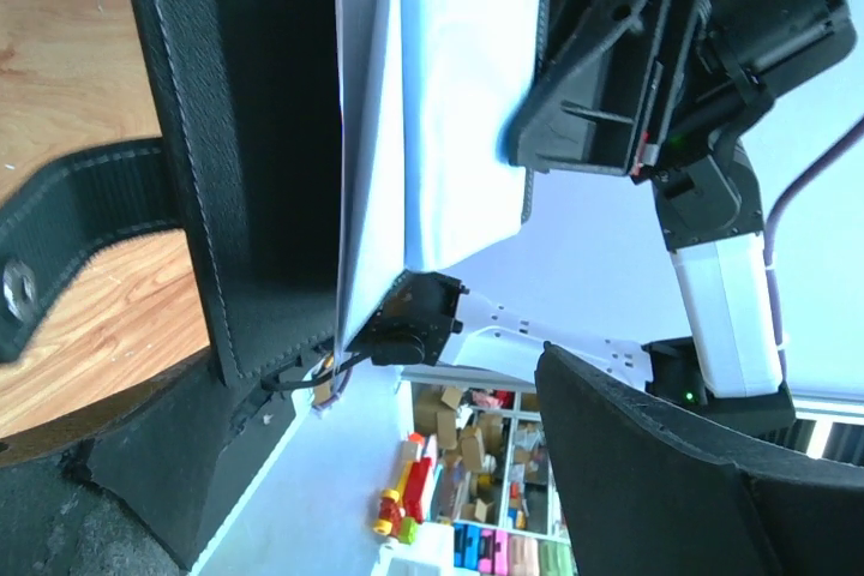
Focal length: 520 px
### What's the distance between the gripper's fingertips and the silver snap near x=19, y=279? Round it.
Around 9 cm, I'd say.

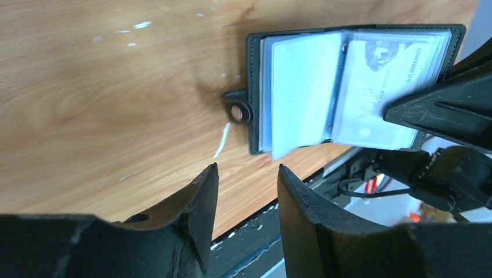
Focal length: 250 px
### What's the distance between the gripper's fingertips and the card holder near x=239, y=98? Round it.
Around 6 cm, I'd say.

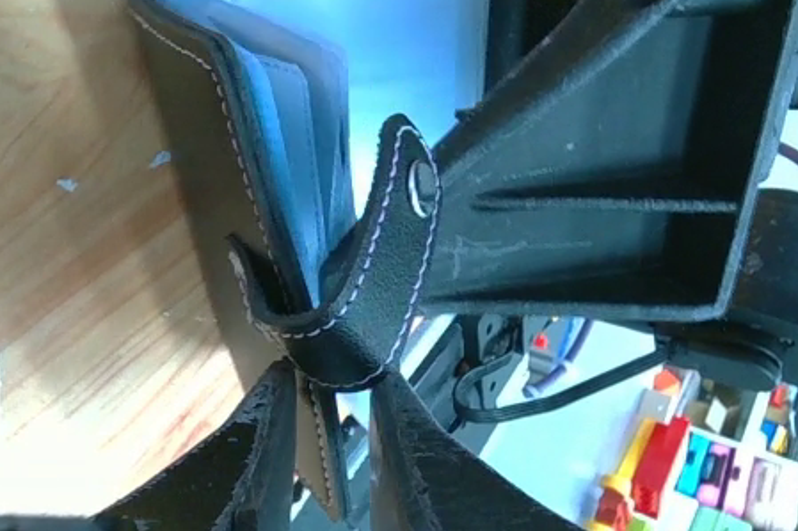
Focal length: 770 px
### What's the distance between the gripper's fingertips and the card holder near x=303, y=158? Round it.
Around 4 cm, I'd say.

